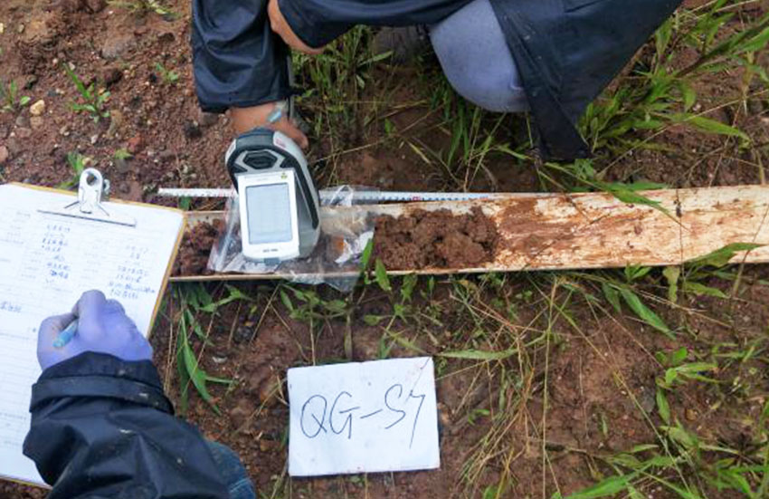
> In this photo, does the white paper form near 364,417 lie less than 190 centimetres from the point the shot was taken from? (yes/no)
Yes
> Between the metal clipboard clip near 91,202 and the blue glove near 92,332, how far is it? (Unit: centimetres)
Somewhere around 18.8 centimetres.
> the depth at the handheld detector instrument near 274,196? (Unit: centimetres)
Maybe 124.3 centimetres.
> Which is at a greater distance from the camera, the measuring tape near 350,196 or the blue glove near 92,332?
My answer is the measuring tape.
